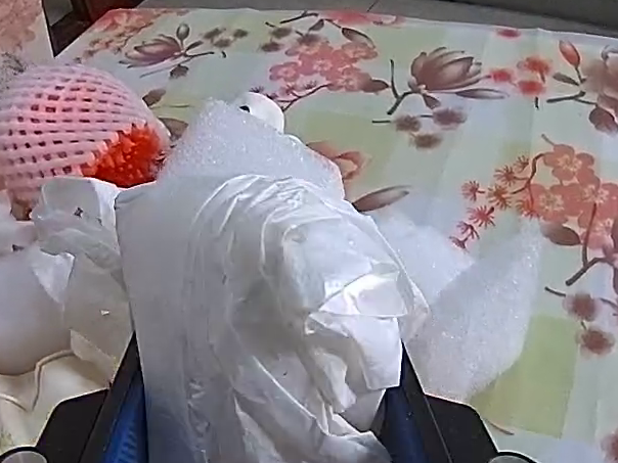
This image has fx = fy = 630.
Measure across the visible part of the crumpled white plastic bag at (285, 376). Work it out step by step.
Physical span ≈ 4.2 cm
Endpoints: (146, 395), (400, 362)
Span in the image = √((400 - 146)² + (395 - 362)²) = 256 px
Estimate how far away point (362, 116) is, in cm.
36.6
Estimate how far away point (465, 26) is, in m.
0.423
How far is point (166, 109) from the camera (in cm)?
40.7
